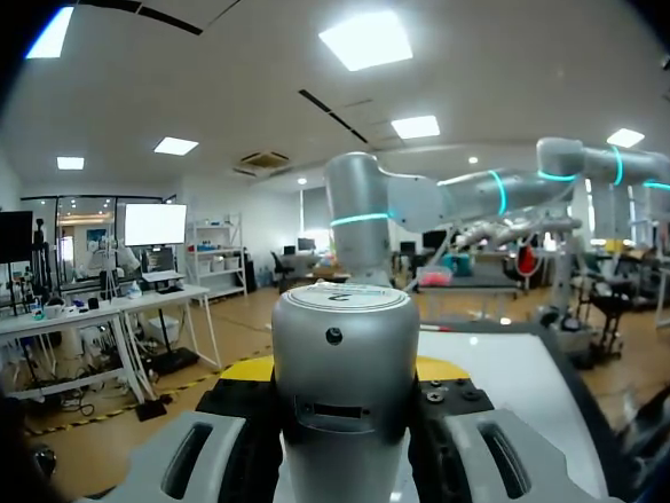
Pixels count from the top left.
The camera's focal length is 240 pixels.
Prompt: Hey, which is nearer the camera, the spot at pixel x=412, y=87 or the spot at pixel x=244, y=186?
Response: spot at pixel x=412, y=87

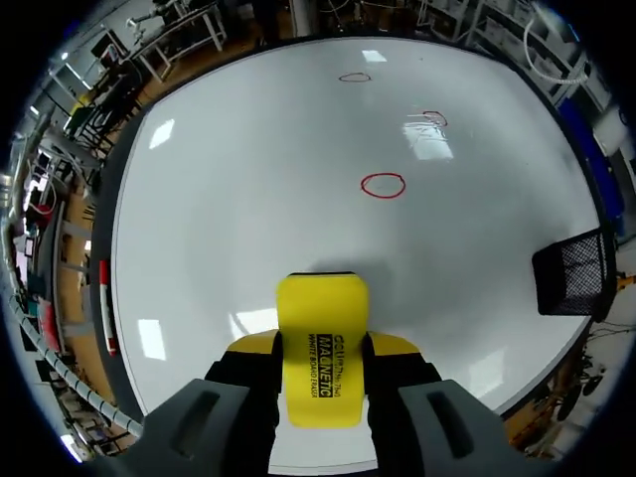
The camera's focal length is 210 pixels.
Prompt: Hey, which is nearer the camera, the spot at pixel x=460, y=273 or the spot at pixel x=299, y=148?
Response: spot at pixel x=460, y=273

